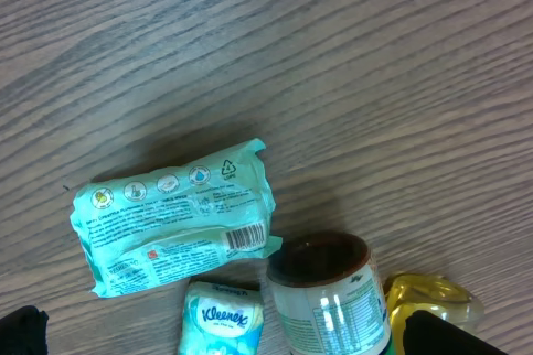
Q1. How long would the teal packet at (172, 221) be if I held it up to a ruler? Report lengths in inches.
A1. 4.7 inches

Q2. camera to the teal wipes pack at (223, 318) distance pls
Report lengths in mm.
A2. 231 millimeters

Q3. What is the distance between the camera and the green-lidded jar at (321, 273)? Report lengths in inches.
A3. 7.9 inches

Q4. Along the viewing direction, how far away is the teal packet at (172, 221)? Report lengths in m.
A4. 0.216 meters

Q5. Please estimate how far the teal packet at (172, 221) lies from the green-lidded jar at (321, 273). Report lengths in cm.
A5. 9.2 centimeters

